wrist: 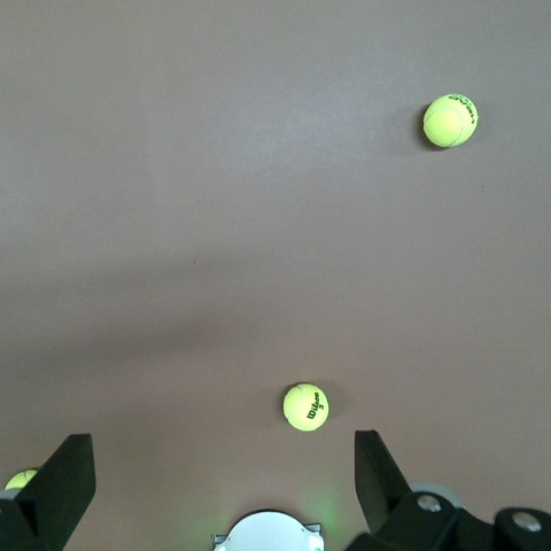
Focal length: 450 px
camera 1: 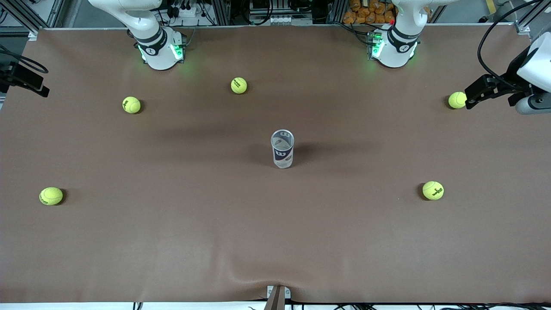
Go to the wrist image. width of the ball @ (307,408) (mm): 68
